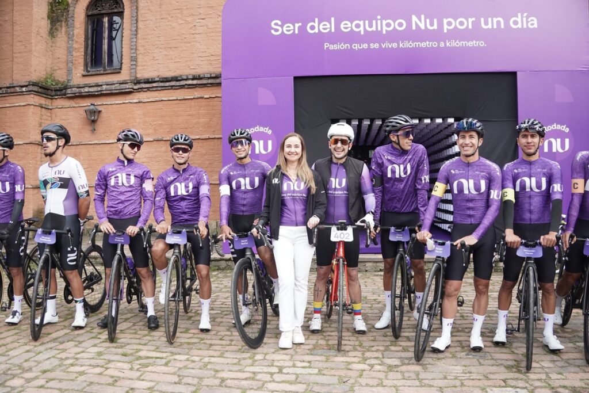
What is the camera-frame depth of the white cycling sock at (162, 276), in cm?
385.0
